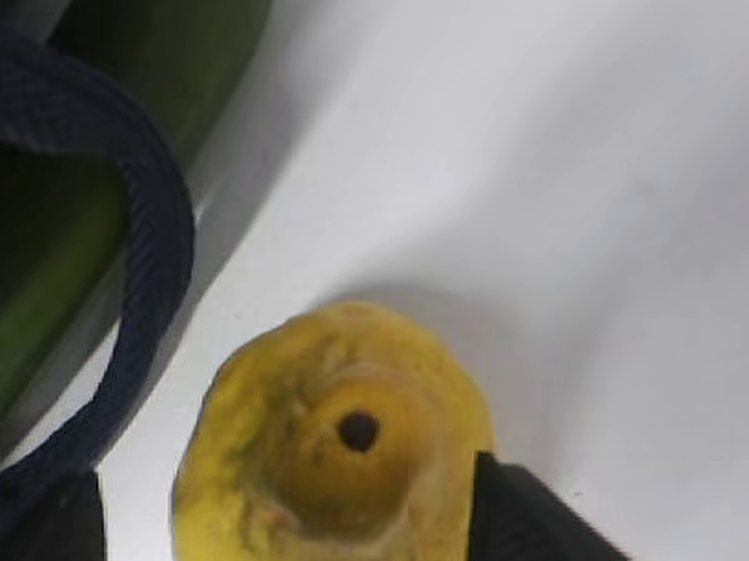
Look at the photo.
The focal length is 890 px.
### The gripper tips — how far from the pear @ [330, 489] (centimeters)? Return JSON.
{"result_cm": 3.2}

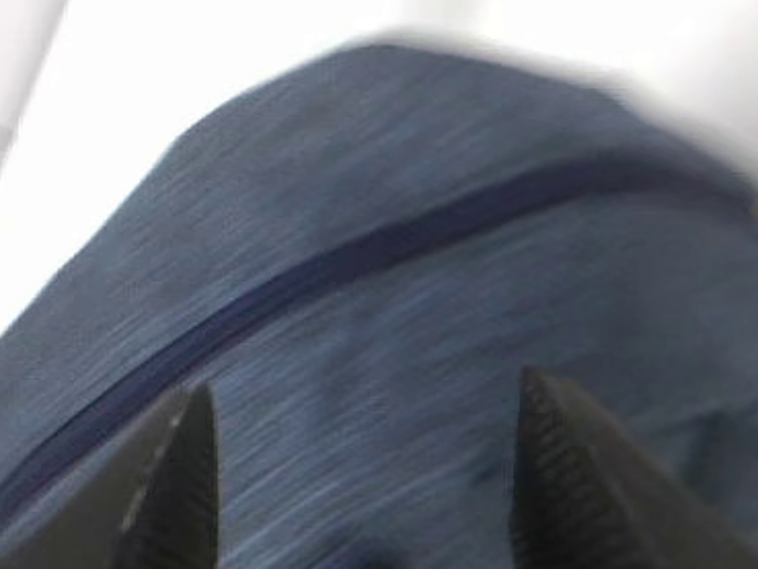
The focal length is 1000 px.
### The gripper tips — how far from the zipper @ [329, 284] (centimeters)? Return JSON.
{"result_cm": 7.6}

